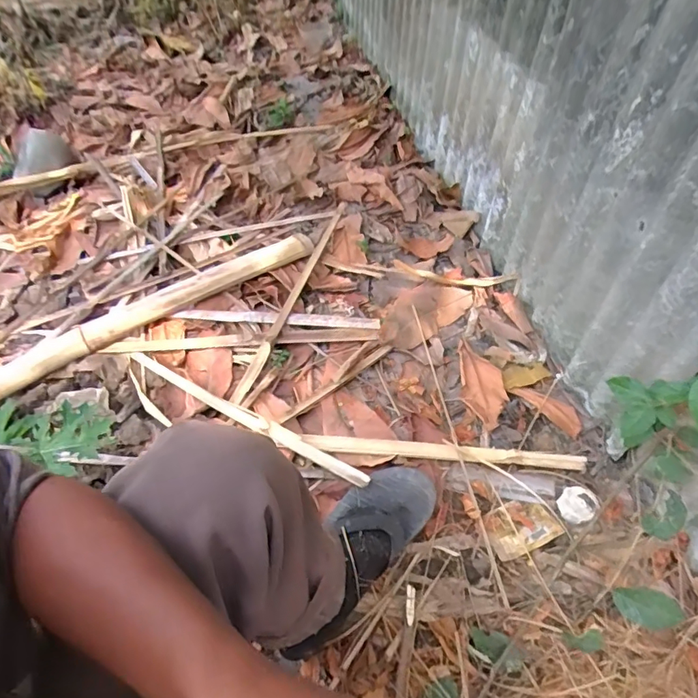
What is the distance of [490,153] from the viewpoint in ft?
3.642

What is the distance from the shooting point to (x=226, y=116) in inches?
64.41

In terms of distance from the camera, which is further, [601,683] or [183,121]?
[183,121]

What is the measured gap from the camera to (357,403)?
93.9 cm

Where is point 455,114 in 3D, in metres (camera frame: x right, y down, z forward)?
(0.265, -0.586, 1.239)

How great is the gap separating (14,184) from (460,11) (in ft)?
3.852

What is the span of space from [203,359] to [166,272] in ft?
0.932

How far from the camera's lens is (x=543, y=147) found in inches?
34.35

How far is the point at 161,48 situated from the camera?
1.802 metres

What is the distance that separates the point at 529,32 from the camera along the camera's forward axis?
88.6 centimetres

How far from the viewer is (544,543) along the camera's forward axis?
0.731 meters

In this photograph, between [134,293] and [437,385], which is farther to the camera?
[134,293]

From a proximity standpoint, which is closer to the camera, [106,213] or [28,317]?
[28,317]

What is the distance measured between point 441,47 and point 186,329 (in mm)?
927

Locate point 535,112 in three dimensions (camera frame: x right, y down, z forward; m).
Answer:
(0.343, -0.434, 0.909)

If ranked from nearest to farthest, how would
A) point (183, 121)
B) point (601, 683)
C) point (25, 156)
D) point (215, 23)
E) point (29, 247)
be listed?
point (601, 683)
point (29, 247)
point (25, 156)
point (183, 121)
point (215, 23)

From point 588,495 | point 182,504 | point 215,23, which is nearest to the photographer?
point 182,504

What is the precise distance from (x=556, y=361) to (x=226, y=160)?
3.567ft

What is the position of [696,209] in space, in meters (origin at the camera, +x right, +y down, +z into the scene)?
(0.422, -0.170, 0.602)

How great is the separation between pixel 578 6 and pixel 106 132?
1341mm

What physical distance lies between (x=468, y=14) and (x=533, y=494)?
1.011 m

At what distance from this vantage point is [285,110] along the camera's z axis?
1.643m

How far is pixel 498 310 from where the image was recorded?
1.079 m
